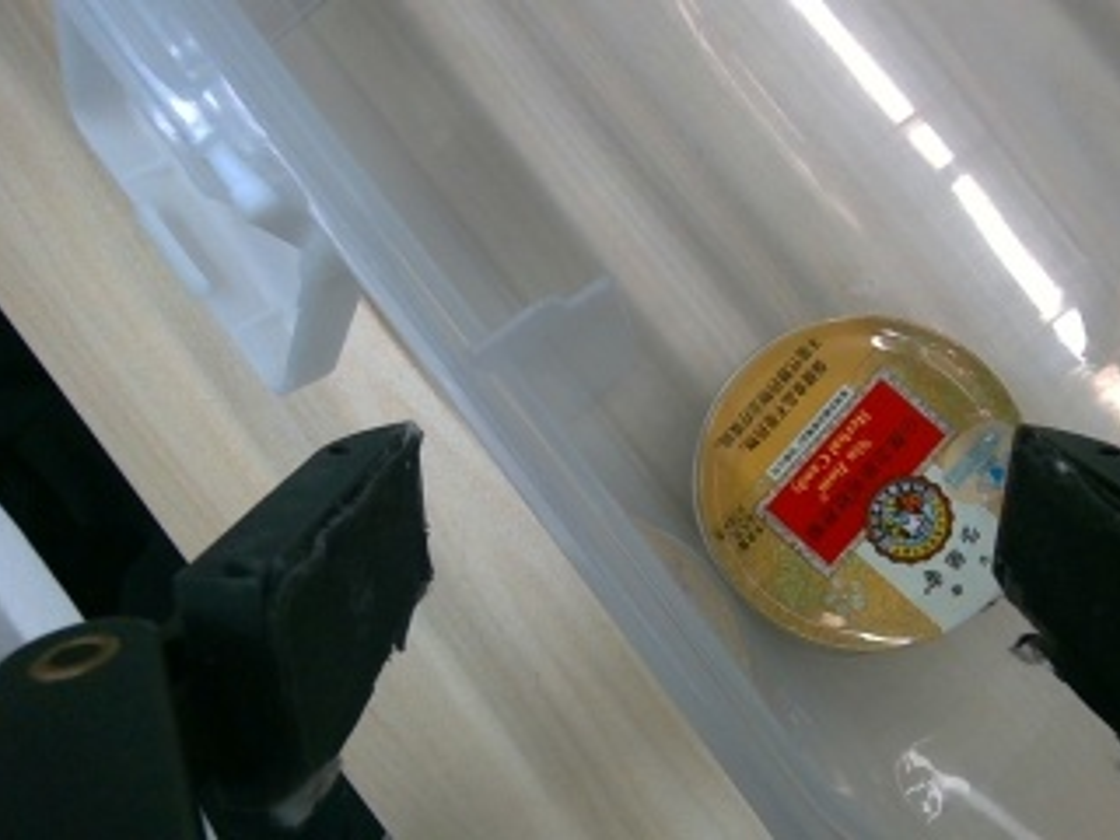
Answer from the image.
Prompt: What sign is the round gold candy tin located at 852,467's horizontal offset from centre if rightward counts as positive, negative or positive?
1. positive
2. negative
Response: 1

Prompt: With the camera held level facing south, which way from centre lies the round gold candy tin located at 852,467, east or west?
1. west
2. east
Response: 1

